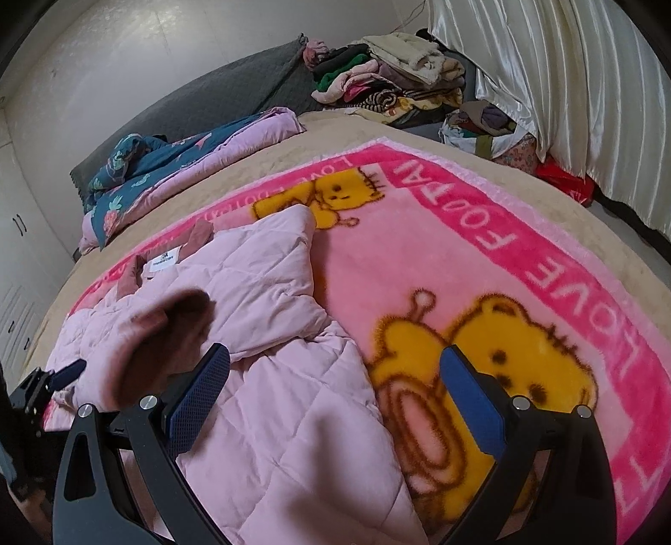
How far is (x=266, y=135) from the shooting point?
1.02m

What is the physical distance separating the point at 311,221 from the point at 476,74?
5.458 ft

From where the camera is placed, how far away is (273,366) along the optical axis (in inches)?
7.35

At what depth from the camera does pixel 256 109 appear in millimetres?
1522

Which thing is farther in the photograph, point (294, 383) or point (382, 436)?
point (294, 383)

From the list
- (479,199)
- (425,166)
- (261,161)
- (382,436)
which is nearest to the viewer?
(382,436)

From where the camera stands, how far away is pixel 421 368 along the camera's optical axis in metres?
0.17

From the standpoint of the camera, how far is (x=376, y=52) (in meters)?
1.14

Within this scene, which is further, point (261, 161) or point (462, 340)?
point (261, 161)

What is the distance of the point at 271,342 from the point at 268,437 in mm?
77

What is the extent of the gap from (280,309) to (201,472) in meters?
0.15

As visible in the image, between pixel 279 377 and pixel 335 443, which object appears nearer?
pixel 335 443

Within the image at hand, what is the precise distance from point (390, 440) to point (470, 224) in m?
0.26

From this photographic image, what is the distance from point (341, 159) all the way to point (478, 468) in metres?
0.59

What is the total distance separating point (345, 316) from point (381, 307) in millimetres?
33

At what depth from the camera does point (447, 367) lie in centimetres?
10.1

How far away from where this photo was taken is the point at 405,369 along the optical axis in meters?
0.17

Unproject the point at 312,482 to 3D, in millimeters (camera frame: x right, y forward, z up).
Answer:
(-14, 116, -122)

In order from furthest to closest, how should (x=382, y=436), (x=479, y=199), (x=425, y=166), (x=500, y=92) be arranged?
(x=500, y=92), (x=425, y=166), (x=479, y=199), (x=382, y=436)

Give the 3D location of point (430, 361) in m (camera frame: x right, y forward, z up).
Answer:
(0.069, 0.173, -0.065)

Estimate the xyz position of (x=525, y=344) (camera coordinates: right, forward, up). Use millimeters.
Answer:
(147, 157, -55)

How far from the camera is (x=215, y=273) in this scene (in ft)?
0.89

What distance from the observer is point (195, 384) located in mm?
77
